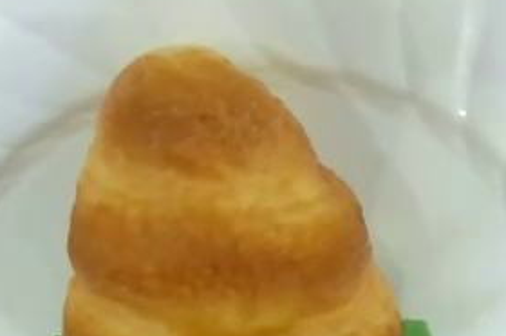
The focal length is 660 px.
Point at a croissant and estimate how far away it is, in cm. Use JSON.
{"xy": [234, 318], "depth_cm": 9.8}
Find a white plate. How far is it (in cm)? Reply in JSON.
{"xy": [467, 69], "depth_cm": 11.1}
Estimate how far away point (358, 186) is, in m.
0.126
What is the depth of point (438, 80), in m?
0.113
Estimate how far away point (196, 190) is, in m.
0.097
